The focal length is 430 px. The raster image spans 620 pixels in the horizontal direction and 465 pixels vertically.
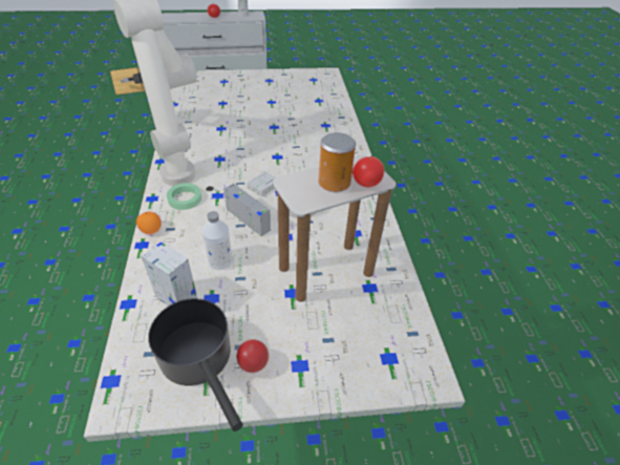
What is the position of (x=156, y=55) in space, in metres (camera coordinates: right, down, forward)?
(-0.424, -0.490, 1.179)

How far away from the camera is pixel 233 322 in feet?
3.432

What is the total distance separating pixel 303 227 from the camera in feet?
2.994

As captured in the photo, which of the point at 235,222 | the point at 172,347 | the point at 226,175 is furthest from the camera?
the point at 226,175

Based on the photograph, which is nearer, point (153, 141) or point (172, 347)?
point (172, 347)

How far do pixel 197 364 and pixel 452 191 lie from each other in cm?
210.1

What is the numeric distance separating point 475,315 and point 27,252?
7.173 feet

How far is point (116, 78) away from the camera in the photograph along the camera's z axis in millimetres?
1453

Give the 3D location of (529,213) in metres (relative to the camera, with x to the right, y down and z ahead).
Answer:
(1.254, -0.108, 2.468)

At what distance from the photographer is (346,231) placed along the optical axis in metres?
1.194

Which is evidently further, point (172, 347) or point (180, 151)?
point (180, 151)

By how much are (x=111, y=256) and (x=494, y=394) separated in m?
1.839

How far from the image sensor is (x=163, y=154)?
1.326 meters

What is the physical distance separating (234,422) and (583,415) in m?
1.510

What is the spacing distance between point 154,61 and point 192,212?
0.442 metres

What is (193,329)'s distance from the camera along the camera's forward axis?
1.024 meters

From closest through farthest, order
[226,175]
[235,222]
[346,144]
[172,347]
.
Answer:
[346,144], [172,347], [235,222], [226,175]

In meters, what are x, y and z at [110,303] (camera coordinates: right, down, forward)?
(-0.901, 0.322, 1.907)

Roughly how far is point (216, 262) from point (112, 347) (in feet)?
1.059

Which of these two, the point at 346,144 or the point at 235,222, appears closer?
the point at 346,144

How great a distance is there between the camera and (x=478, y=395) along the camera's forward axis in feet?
5.484

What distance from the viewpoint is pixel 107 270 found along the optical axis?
6.713 ft

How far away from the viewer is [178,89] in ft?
6.269
